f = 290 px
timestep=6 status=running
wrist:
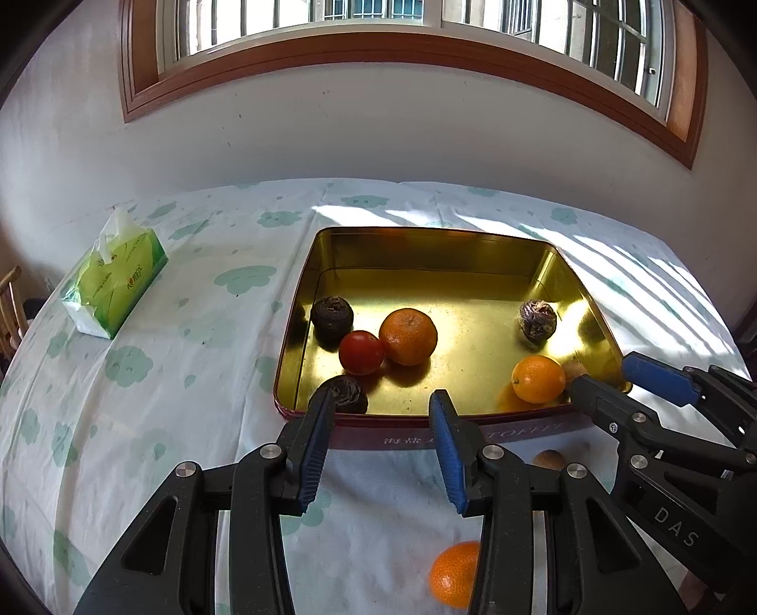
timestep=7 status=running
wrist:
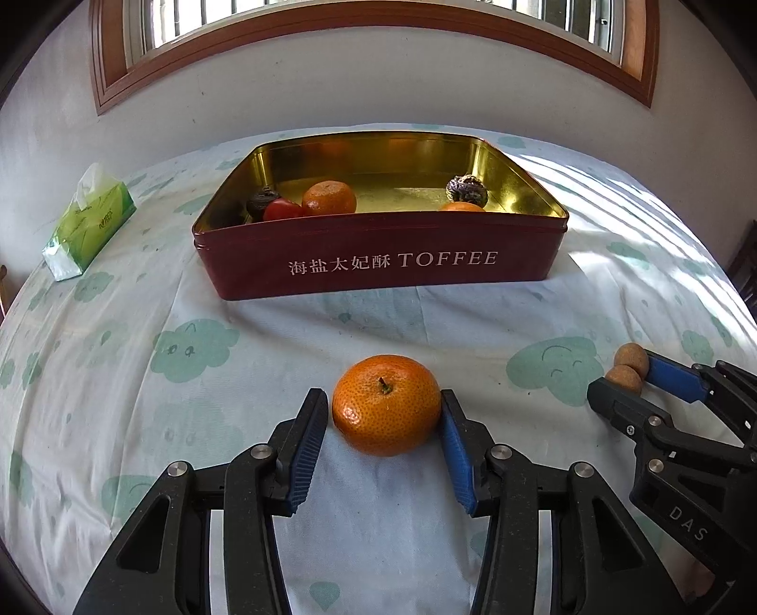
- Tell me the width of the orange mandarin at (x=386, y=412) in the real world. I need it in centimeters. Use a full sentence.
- Side to side, the width of the orange mandarin at (x=386, y=412) is about 4.2 centimetres.
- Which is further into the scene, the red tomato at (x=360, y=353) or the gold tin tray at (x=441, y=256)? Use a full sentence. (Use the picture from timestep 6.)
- Of the red tomato at (x=360, y=353) and the gold tin tray at (x=441, y=256), the one farther from the camera is the gold tin tray.
